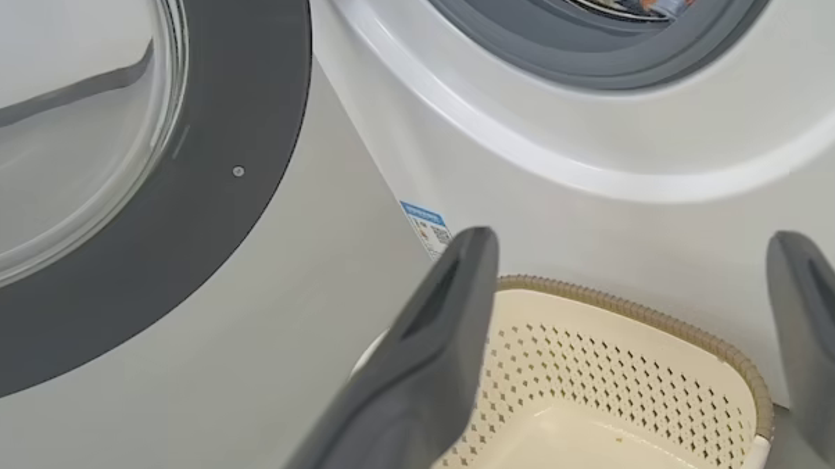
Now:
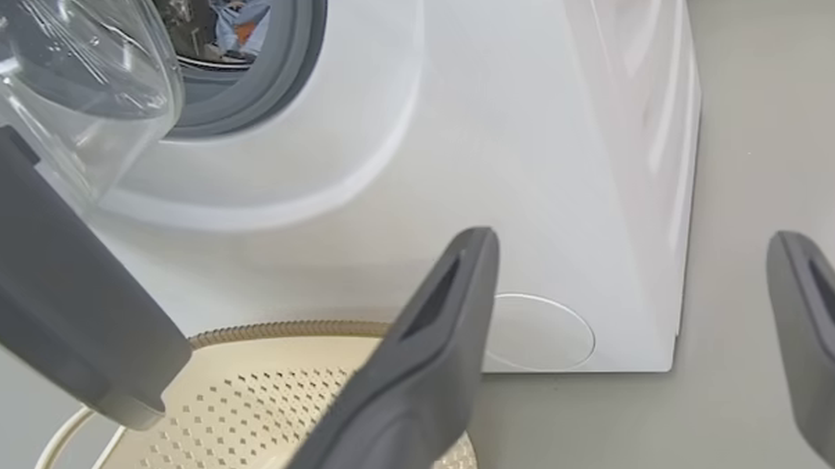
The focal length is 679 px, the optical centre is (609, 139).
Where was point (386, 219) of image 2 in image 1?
[756, 227]
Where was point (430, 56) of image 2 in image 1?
out of view
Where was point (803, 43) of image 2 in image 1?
out of view
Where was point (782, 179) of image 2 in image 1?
out of view
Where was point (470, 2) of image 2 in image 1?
out of view
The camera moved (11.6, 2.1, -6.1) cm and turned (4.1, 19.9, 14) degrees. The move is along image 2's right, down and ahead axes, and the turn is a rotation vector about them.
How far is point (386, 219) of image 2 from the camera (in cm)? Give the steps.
Same point in image 1: (756, 227)
Lens distortion: small
Without the rotation = (756, 227) rotated by (-4.1, -19.9, -14) degrees = (543, 265)
Disparity in x = 543 - 386 = 157 px
Pixels from centre = 543 - 609 = -66 px
Depth = (focal length * move right - pixels from centre * move ahead) / disparity = (679 * 11.6 - (-66) * (-6.1)) / 157 = (7876.4 - 402.6) / 157 = 7473.8 / 157 = 47.6 cm
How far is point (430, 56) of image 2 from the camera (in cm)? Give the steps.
Same point in image 1: out of view, so can't triangulate
Depth ≈ 38.2 cm
